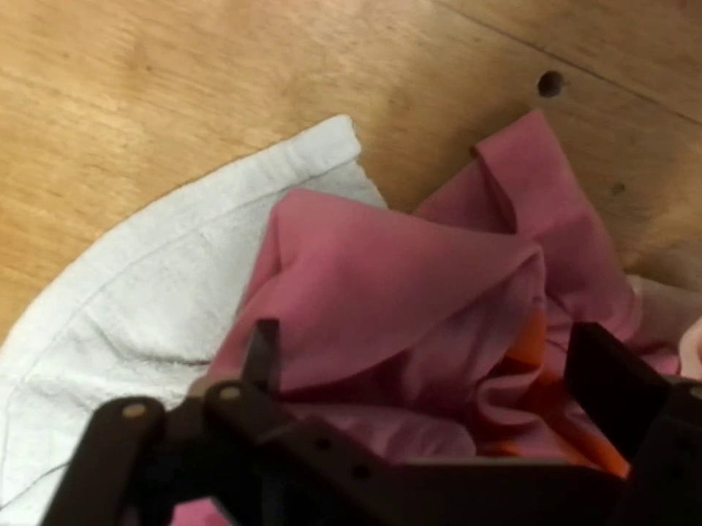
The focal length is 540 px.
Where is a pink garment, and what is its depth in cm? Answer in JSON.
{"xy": [427, 302], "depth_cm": 17.6}
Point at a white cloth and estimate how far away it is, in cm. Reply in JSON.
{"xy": [115, 337], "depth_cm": 22.0}
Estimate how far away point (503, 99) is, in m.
0.20
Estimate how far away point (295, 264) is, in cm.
18.4
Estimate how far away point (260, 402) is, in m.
0.11
